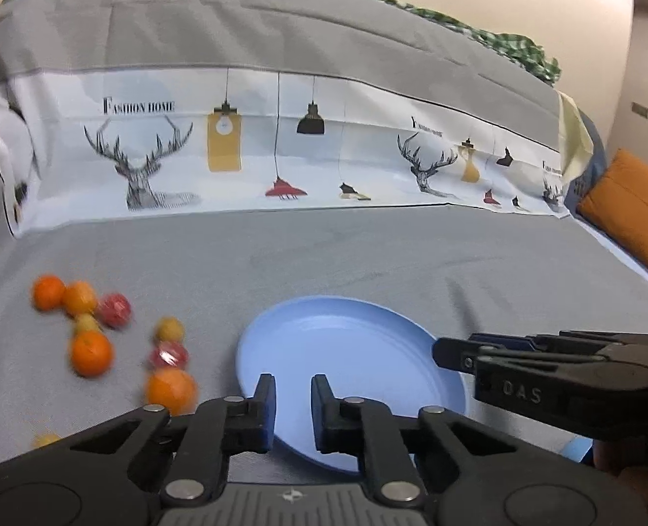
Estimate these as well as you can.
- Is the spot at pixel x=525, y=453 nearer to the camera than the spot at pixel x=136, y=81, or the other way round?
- Should be the spot at pixel x=525, y=453.
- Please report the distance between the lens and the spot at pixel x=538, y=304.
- The depth is 20.2 inches.
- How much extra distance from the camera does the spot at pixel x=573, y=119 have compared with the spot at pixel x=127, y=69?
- Roughly 22.4 inches.
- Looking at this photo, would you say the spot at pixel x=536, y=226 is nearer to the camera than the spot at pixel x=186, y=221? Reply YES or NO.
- NO
